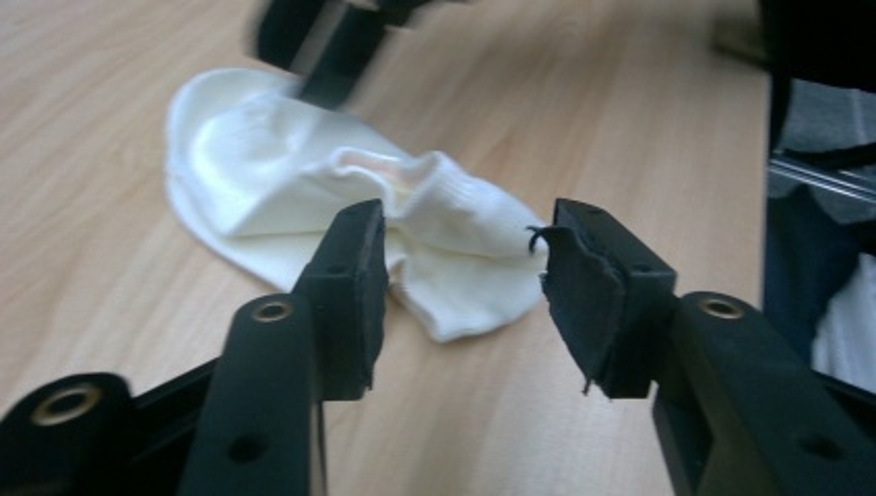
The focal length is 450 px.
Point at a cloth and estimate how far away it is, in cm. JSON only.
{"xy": [275, 160], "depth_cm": 18.9}
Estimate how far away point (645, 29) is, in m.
0.287
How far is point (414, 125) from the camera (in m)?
0.228
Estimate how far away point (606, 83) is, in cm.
25.4
